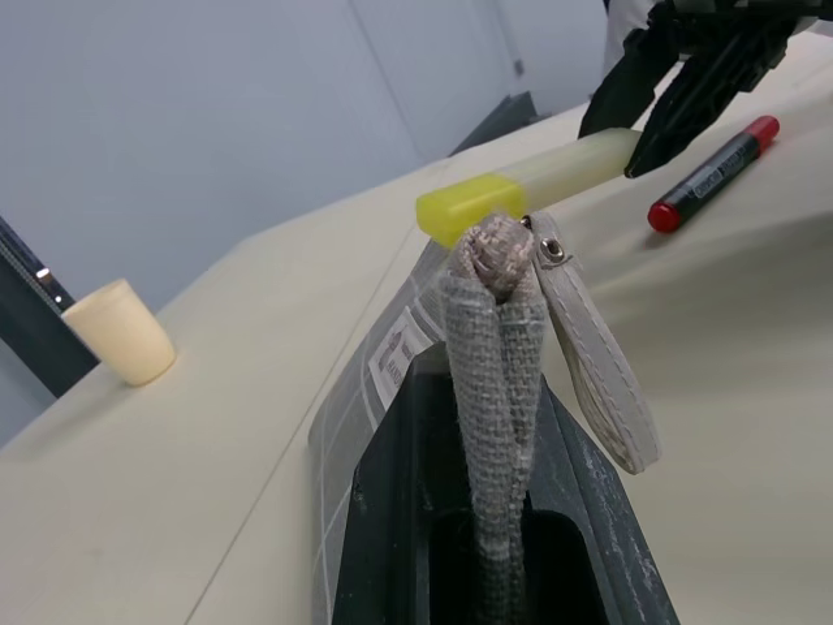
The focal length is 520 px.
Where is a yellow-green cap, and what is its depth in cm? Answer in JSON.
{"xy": [470, 210], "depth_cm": 19.2}
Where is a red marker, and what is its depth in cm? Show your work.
Pixel: (712, 172)
Edge pixels: (704, 162), (725, 187)
Apparent size = √((725 − 704)² + (187 − 162)²) = 33 px
Real size ≈ 1.9 cm
Depth = focal length × real size ÷ apparent size = 520 × 1.9 ÷ 33 = 29.9 cm
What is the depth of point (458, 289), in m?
0.06
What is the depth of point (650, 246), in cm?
28.1
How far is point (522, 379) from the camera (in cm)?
6.1
